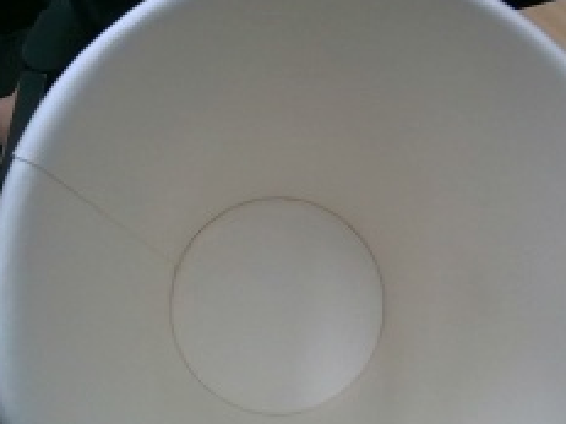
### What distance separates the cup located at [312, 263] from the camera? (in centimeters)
It's 12.2 centimeters away.

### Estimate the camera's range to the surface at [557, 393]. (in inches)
3.1 inches.

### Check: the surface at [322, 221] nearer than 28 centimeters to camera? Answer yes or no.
yes

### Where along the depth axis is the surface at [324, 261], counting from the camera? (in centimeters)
It's about 12.3 centimeters away.

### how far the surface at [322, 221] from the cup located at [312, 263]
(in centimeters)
Straight line: 1.0 centimeters.

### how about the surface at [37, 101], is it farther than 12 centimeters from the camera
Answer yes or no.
yes

